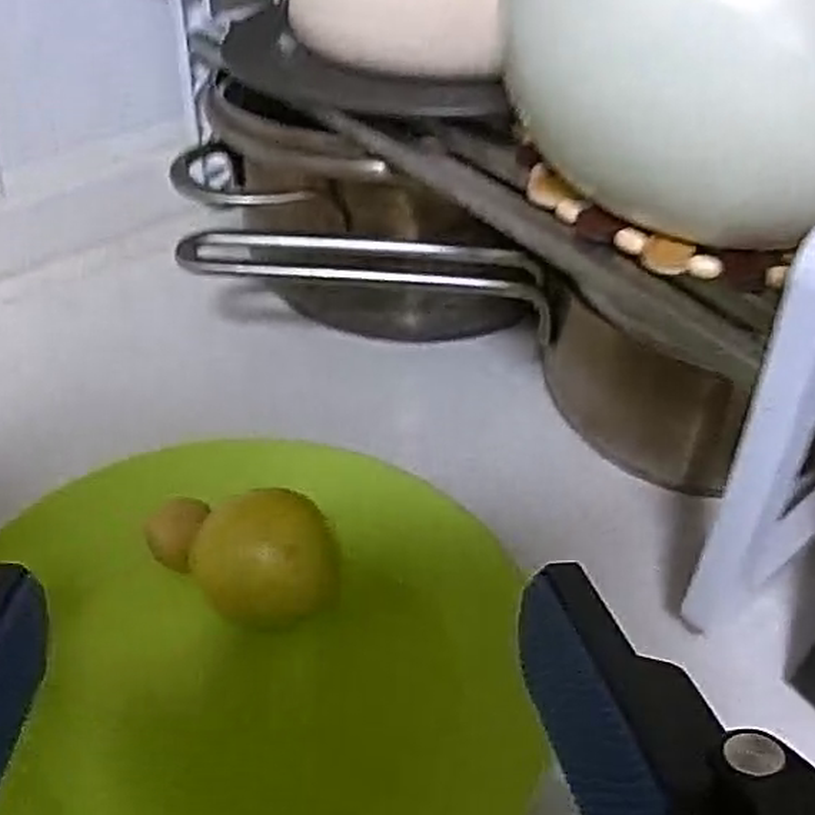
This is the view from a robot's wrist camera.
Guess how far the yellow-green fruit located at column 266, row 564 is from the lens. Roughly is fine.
roughly 281 millimetres
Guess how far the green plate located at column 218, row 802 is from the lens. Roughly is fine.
roughly 249 millimetres
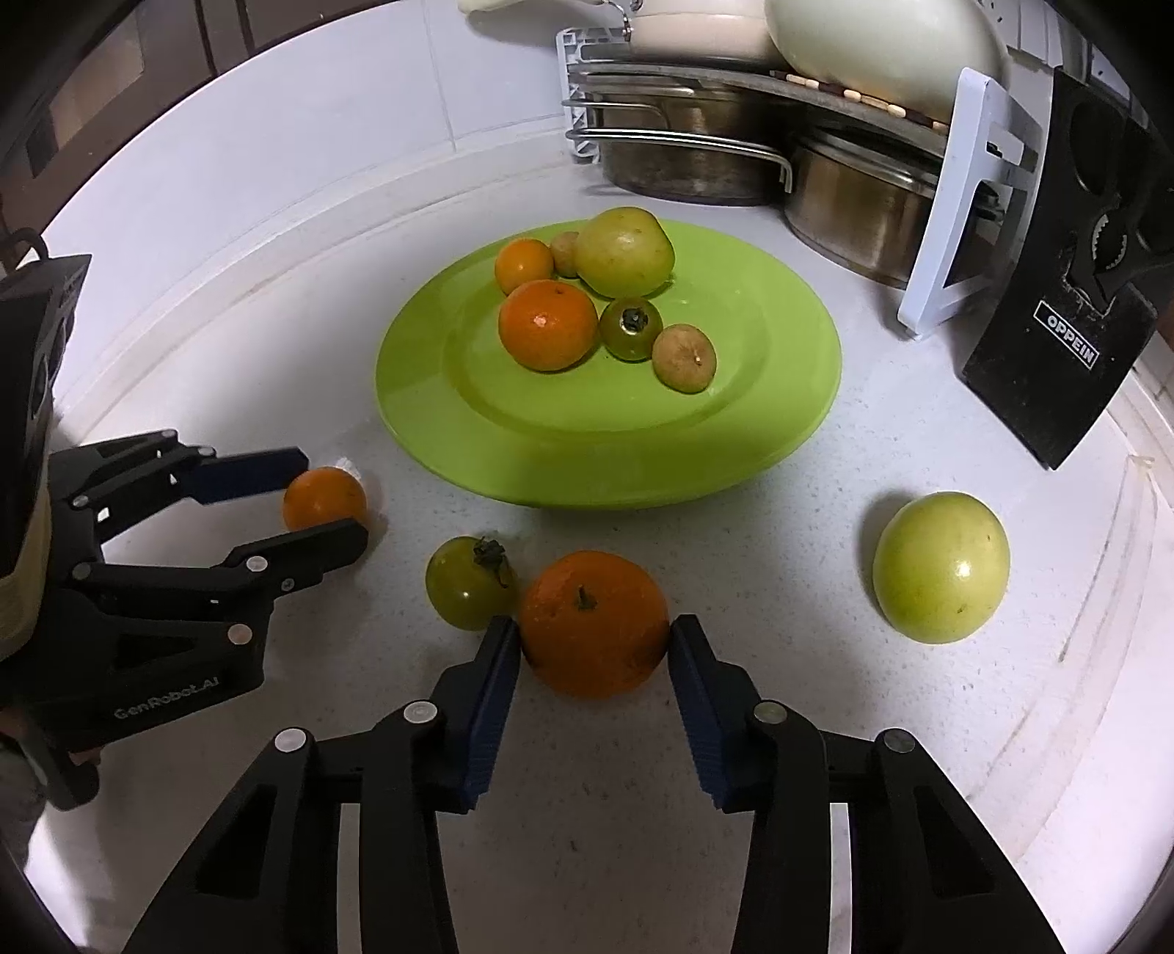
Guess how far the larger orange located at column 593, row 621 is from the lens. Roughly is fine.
roughly 104 millimetres
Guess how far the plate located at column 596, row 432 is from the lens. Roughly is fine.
roughly 171 millimetres
